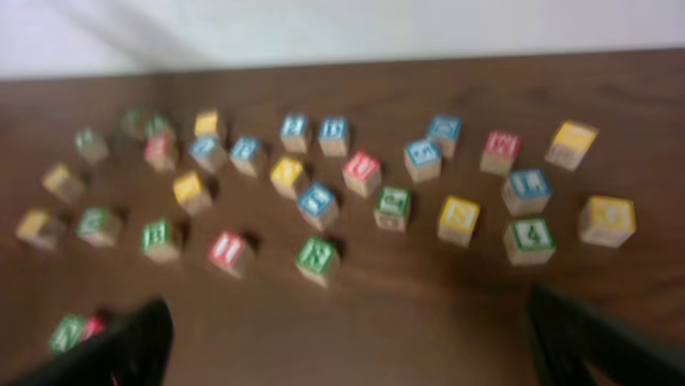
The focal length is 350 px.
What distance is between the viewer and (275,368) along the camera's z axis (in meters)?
0.308

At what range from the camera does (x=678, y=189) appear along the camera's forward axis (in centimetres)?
32.7

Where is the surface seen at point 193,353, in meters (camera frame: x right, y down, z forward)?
(-0.139, 0.154, 0.328)

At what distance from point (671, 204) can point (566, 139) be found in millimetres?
106

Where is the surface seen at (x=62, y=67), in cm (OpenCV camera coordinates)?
(-53.7, -24.1, 66.8)

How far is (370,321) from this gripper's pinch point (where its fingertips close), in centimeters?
23.6

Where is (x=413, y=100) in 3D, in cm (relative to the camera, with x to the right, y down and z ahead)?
(9.9, -12.0, 46.0)

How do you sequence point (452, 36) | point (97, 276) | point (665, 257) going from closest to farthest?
1. point (665, 257)
2. point (97, 276)
3. point (452, 36)

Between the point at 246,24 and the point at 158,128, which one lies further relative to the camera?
the point at 246,24

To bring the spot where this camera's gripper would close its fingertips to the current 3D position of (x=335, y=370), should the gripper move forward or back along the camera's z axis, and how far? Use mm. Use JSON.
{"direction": "forward", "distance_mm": 202}

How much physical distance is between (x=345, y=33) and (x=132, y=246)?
0.398 meters

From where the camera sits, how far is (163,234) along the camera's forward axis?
14.82 inches

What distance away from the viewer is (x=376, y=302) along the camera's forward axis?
12.70 inches

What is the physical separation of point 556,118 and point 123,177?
1.852ft

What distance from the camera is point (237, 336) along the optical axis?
330 millimetres

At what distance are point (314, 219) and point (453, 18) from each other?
0.321 metres

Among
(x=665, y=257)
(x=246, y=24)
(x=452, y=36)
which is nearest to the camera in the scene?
(x=665, y=257)

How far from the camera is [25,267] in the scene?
428 mm

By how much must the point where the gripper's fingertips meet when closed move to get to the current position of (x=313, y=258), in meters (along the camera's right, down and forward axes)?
(-0.024, 0.028, 0.232)

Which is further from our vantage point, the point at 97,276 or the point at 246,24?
the point at 246,24

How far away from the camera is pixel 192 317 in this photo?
348 mm

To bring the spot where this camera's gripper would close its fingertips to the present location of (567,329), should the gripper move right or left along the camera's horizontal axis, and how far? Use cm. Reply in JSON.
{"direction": "right", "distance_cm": 5.1}

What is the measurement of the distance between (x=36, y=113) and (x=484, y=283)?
782 millimetres

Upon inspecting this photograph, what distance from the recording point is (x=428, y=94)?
0.460 meters

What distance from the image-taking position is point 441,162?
0.395m

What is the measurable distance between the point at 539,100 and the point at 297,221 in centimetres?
32.6

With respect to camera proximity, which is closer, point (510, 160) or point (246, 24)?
point (510, 160)
